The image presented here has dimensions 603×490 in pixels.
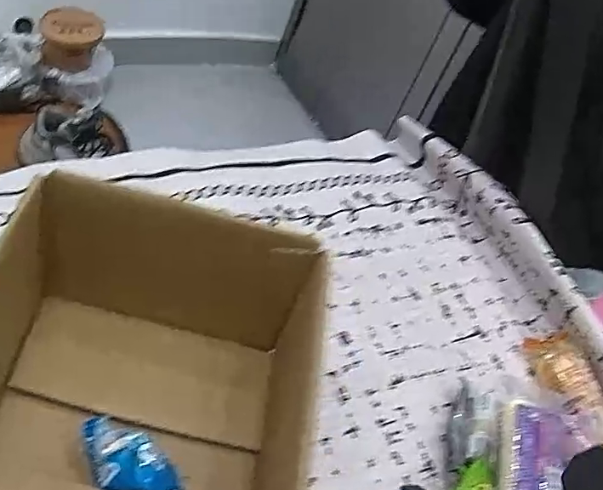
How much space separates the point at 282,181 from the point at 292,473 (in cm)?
28.9

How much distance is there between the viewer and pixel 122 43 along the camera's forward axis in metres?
1.36

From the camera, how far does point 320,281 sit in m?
0.31

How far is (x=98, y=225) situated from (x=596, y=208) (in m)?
0.39

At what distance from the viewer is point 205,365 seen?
0.35 meters

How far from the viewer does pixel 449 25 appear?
1125 millimetres

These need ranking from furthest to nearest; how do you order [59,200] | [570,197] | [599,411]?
1. [570,197]
2. [599,411]
3. [59,200]

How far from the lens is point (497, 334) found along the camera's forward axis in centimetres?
45.6

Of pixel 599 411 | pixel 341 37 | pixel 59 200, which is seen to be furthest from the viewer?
pixel 341 37

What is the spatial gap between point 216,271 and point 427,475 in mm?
176

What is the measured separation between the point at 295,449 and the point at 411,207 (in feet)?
1.00

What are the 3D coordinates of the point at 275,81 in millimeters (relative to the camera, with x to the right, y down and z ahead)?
(-54, -414, 1564)

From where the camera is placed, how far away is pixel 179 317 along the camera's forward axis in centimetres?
35.7

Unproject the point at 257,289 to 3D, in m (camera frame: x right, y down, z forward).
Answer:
(-0.024, 0.024, 0.338)

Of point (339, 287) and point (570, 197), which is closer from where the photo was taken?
point (339, 287)

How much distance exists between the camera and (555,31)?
44.6 centimetres

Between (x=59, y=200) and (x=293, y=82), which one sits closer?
(x=59, y=200)

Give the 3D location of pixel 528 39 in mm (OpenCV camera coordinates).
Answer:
(207, -186, 521)

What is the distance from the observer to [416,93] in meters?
1.22

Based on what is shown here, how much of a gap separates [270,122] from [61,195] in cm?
115.1

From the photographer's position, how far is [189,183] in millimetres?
457

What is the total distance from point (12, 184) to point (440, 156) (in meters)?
0.36

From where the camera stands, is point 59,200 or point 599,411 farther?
point 599,411
